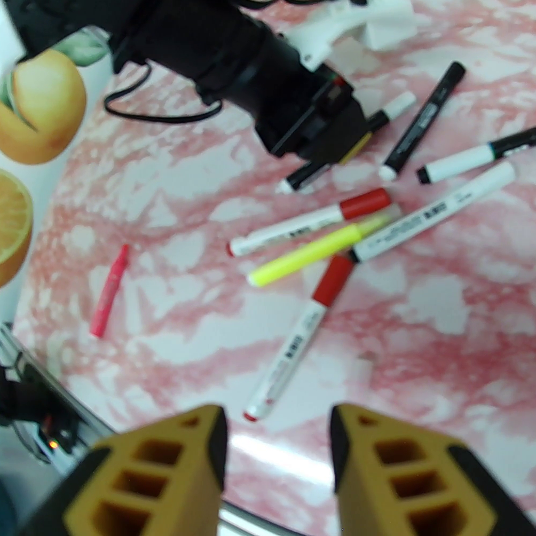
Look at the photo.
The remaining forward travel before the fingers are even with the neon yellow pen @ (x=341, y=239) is seven inches.
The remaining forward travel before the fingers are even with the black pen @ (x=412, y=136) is nine inches.
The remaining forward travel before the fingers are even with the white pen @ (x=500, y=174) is six inches.
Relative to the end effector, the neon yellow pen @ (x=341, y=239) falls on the right.
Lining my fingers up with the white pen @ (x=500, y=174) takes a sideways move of six inches to the right.
